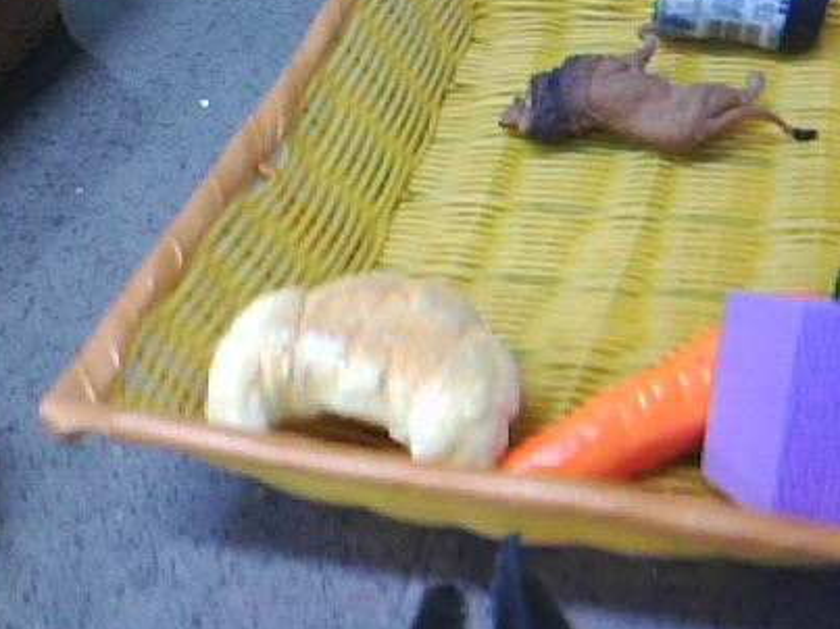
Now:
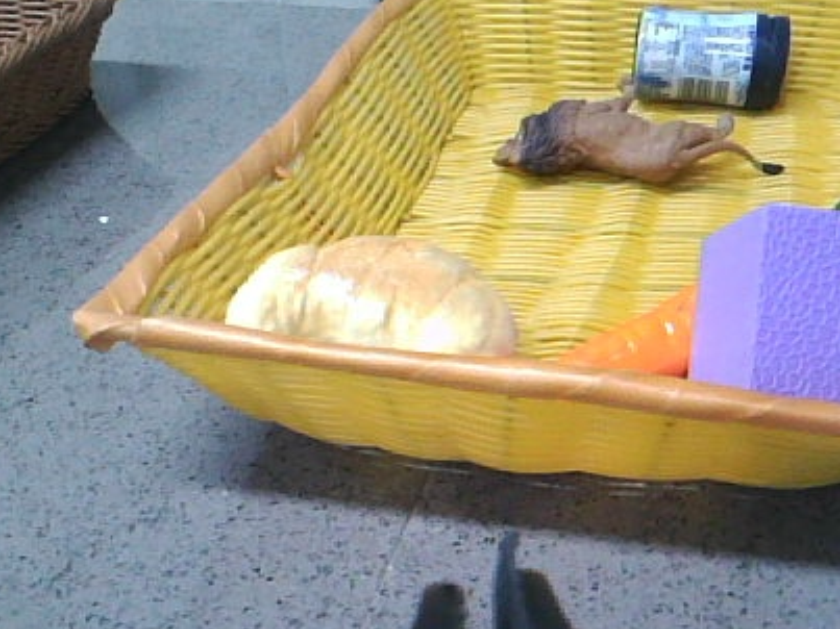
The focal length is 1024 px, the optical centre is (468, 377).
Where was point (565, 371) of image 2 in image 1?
[574, 485]
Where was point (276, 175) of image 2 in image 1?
[260, 175]
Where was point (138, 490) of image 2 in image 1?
[126, 545]
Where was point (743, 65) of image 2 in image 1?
[777, 8]
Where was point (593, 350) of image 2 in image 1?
[603, 411]
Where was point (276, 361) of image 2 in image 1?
[261, 462]
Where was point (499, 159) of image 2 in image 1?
[505, 122]
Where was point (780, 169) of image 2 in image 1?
[813, 135]
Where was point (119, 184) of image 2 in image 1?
[94, 142]
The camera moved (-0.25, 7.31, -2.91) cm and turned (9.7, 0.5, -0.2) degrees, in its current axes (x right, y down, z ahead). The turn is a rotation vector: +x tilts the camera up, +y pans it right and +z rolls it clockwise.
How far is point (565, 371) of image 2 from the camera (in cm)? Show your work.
In image 1: (574, 485)
Lens distortion: small
Corrected for the turn = (574, 485) rotated by (-9.7, -0.5, 0.2) degrees = (568, 665)
Disparity in y = 665 − 371 = 294 px
Pixels from centre = 665 − 377 = 288 px
Depth = (focal length × move down − pixels from centre × move ahead) / disparity = (1024 × 7.31 − 288 × (-2.91)) / 294 = (7485.44 − (-838.08)) / 294 = 8323.52 / 294 = 28.3 cm
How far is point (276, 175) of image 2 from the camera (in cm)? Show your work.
In image 1: (260, 175)
Lens distortion: small
Corrected for the turn = (260, 175) rotated by (-9.7, -0.5, 0.2) degrees = (255, 350)
Disparity in y = 350 − 175 = 175 px
Pixels from centre = 350 − 377 = -27 px
Depth = (focal length × move down − pixels from centre × move ahead) / disparity = (1024 × 7.31 − (-27) × (-2.91)) / 175 = (7485.44 − 78.57) / 175 = 7406.87 / 175 = 42.3 cm
